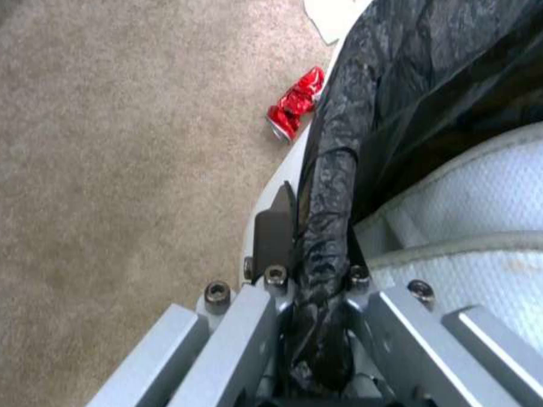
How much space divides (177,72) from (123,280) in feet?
0.884

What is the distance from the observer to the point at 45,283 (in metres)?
0.348

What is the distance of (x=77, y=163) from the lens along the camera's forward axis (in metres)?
0.403

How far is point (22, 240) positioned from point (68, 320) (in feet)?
0.327

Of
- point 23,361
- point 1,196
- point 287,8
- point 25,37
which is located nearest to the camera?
point 23,361

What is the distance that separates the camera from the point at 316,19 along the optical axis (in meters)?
0.601

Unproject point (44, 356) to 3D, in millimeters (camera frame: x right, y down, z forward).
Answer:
(-256, 129, 325)

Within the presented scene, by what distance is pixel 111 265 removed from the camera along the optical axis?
14.59 inches

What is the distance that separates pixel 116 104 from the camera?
446 mm

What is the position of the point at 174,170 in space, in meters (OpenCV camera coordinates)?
(-0.144, -0.037, 0.432)

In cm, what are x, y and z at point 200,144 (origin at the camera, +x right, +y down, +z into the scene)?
(-11.0, -6.9, 45.5)

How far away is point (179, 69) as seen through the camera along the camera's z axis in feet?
1.617

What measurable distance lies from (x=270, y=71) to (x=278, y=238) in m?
0.460

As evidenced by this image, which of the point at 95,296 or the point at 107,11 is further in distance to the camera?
the point at 107,11

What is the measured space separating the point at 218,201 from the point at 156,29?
0.271 meters

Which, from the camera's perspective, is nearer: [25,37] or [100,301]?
[100,301]

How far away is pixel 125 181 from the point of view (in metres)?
0.410

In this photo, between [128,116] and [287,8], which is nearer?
[128,116]

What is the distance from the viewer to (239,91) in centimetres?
50.5

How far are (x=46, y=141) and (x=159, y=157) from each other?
15.2 centimetres

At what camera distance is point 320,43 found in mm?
586

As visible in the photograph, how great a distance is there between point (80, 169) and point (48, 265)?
0.104m

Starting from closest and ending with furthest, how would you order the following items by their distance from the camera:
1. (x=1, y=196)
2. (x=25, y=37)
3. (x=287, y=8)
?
1. (x=1, y=196)
2. (x=25, y=37)
3. (x=287, y=8)
